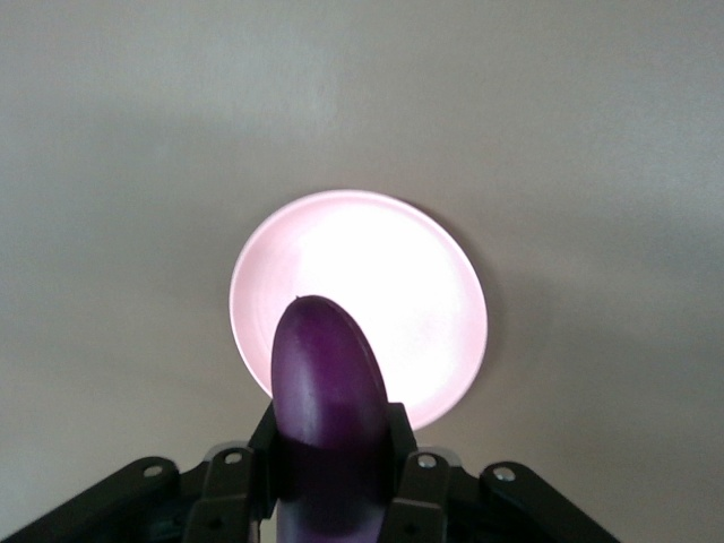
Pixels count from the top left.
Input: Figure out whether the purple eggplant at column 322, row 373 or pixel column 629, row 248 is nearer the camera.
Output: purple eggplant at column 322, row 373
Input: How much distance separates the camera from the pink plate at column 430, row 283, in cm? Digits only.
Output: 33
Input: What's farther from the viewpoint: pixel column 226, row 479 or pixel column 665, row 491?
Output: pixel column 665, row 491
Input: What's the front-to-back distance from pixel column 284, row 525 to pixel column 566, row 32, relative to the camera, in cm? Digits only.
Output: 14
